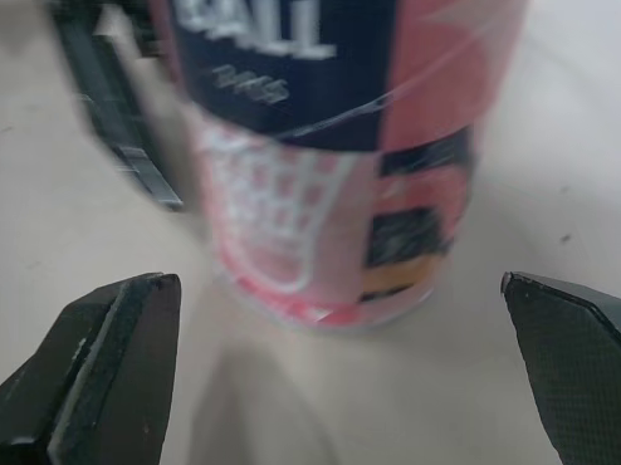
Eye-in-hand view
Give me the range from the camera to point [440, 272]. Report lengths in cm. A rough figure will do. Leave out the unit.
13

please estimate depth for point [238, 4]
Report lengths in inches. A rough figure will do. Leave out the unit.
3

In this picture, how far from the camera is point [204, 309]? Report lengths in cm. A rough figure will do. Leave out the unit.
12

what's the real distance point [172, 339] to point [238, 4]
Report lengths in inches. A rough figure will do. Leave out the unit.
2

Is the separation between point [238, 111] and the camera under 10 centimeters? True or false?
True.

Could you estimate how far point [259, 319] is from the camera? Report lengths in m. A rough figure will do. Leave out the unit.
0.12

